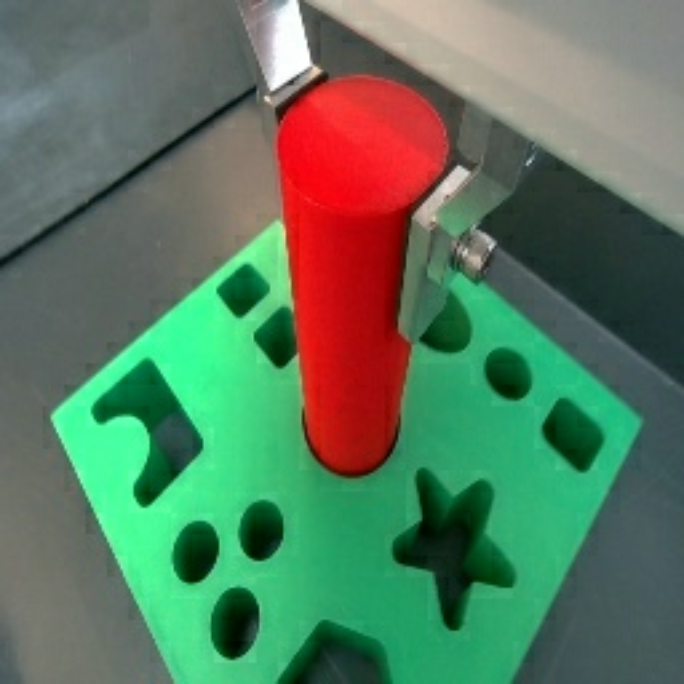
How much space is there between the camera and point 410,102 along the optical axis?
0.126m

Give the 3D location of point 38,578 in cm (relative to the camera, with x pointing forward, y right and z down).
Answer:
(24.2, -17.4, 10.4)

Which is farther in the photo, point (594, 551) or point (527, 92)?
point (594, 551)

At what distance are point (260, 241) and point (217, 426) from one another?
0.349ft

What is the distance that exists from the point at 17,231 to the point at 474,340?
375 millimetres

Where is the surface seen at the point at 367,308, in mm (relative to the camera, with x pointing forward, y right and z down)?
(130, 10, -8)

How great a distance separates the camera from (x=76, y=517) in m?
0.257

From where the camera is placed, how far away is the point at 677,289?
0.268 metres

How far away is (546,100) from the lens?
0.071 m

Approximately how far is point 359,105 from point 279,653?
0.550 feet

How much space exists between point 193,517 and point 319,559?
0.065 metres

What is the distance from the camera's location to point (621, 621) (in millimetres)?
228

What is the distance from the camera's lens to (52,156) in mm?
365

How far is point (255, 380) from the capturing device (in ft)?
0.787

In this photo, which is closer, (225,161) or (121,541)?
(121,541)

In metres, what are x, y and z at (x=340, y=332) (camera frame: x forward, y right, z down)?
(0.138, 0.002, -0.002)

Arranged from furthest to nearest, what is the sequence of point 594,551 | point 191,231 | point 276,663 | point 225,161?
point 225,161 > point 191,231 > point 594,551 > point 276,663

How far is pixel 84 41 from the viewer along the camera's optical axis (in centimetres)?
37.6

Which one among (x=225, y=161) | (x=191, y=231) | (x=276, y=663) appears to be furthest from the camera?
(x=225, y=161)

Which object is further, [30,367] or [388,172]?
[30,367]

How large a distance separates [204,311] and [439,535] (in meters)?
0.177

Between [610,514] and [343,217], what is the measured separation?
0.798ft

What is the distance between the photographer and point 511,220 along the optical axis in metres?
0.332
